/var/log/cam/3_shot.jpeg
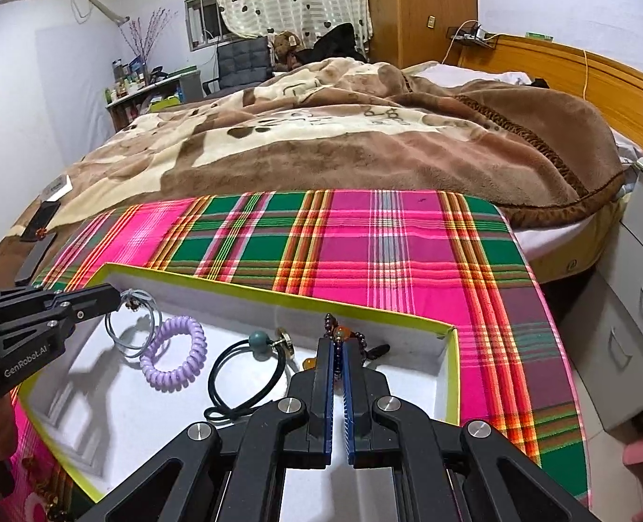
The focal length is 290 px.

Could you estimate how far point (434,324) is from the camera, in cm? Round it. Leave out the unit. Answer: 14
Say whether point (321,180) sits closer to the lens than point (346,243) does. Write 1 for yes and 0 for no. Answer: 0
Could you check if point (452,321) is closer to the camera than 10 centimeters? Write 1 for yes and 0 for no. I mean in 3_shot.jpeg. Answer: 0
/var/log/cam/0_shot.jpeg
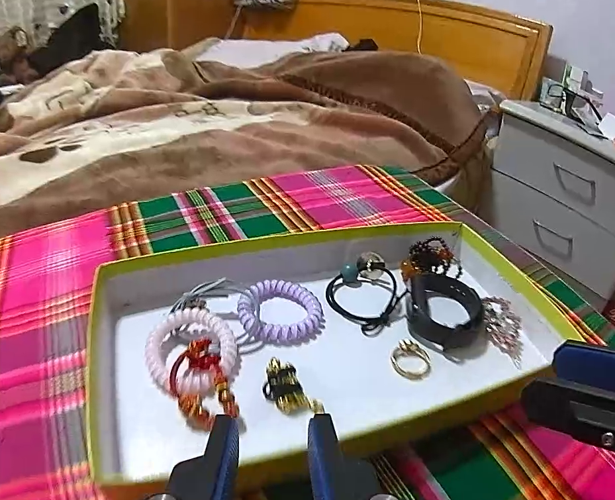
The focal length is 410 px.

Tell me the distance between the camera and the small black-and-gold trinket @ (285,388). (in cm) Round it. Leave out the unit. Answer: 20
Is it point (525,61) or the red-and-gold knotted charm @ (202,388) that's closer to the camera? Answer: red-and-gold knotted charm @ (202,388)
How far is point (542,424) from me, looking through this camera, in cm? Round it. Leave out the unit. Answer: 12
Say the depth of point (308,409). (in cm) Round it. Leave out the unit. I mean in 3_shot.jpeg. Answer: 8
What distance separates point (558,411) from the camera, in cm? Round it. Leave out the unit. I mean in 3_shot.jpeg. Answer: 11
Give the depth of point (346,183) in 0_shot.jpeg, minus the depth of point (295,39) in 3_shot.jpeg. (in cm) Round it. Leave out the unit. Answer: -136
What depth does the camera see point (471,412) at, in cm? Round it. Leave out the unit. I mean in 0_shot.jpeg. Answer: 19
